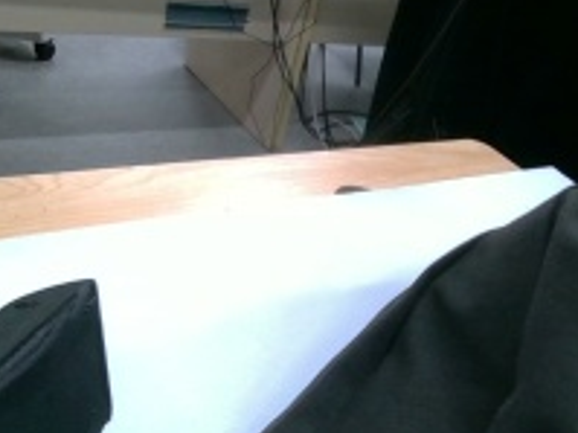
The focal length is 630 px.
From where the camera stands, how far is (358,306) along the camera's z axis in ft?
1.339

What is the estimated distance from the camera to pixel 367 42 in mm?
1805

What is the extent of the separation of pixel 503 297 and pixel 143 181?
31.2cm

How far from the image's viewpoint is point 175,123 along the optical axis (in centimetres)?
186.4

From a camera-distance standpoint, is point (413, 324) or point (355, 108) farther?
point (355, 108)

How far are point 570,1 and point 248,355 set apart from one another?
145.0 centimetres

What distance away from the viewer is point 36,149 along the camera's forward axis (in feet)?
5.188

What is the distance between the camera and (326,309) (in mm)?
398

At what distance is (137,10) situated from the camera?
146.8 centimetres

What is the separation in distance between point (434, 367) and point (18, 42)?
2.082 metres

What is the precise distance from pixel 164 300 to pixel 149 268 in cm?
3.0

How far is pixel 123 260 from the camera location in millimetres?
395

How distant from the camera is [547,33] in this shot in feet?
5.051

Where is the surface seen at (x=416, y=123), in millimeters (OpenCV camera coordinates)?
(329, -237, 1622)

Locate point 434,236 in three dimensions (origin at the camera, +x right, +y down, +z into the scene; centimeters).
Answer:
(11.7, 1.7, 50.1)

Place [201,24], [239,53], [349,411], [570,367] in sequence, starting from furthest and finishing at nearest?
[239,53] → [201,24] → [349,411] → [570,367]

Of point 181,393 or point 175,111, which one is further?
point 175,111

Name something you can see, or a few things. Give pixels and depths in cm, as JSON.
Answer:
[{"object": "cloth", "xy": [556, 396], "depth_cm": 23.7}]
